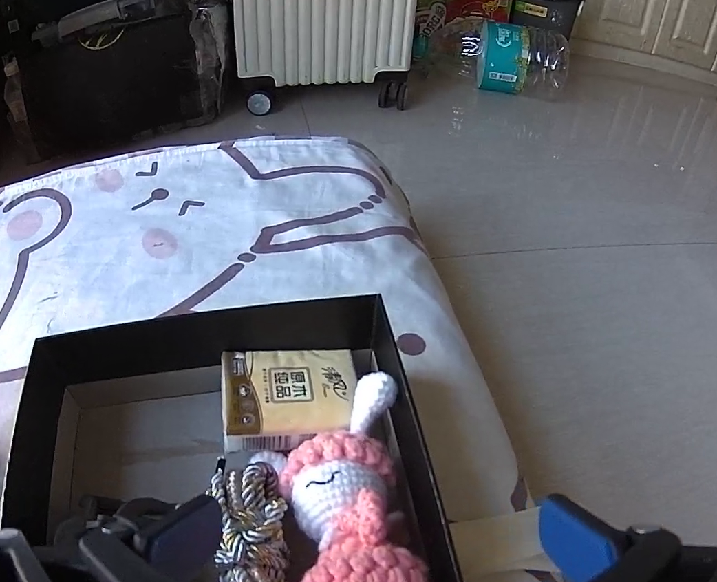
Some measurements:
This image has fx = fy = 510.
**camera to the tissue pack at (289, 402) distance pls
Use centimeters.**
26.0

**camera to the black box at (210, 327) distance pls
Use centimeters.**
26.7

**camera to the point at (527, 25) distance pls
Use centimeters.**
119.0

